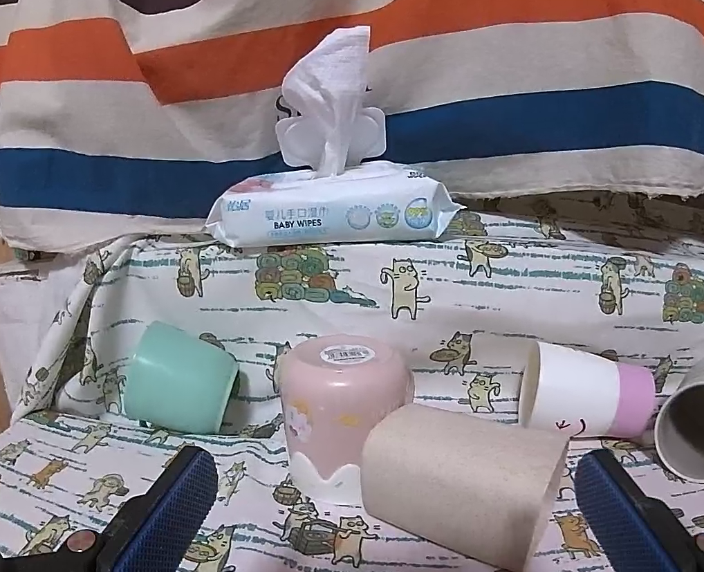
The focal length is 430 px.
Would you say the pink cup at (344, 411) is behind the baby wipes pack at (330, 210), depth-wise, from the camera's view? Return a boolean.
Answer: false
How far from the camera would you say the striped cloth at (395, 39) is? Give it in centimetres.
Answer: ~38.1 centimetres
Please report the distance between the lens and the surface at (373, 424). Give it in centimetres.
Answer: ~23.8 centimetres
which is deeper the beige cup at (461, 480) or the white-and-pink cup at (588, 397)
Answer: the white-and-pink cup
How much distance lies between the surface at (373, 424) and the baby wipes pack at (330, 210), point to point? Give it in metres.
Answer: ~0.185 metres
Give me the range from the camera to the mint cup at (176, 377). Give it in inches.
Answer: ~13.0 inches
